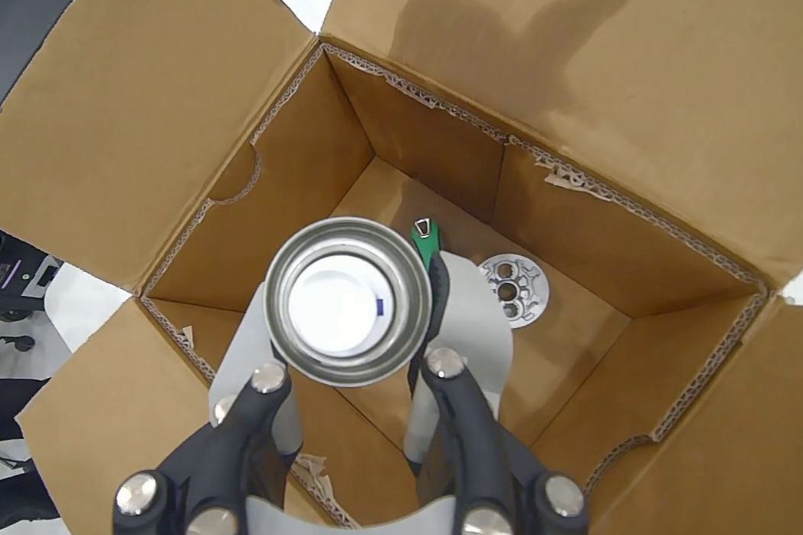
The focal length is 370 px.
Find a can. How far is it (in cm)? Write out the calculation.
Location: (346, 291)
Opposite edges: (347, 217), (347, 386)
Apparent size = 386 − 217 = 169 px
Physical size ≈ 4.4 cm
Distance from the camera = focal length × physical size / apparent size = 370 × 4.4 / 169 = 9.6 cm
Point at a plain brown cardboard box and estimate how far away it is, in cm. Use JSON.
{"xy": [523, 27], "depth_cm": 18.8}
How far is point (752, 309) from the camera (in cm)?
16.1
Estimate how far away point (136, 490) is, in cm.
7.0
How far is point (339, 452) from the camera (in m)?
0.27
